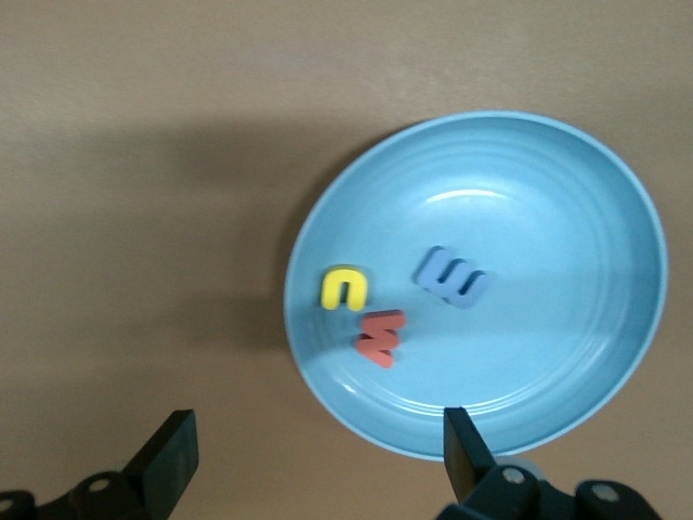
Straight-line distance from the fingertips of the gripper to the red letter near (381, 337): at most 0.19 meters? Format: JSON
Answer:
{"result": true}
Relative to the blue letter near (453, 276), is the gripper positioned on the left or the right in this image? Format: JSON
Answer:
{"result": "left"}
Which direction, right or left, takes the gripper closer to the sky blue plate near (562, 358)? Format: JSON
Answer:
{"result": "right"}
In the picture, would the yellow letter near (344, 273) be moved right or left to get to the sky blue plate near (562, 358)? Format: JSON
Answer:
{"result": "right"}
